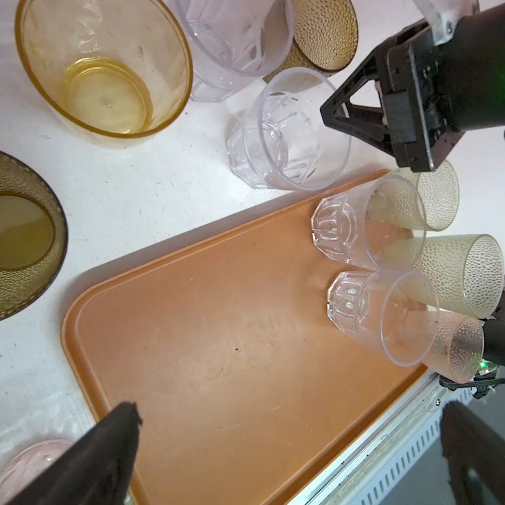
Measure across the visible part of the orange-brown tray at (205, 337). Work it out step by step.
Real span ≈ 27.2 cm
Edges: (189, 247), (304, 485)
Span in the image = √((304 − 189)² + (485 − 247)²) = 264 px
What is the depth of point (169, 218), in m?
0.28
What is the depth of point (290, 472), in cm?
34.5
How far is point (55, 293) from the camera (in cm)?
23.6
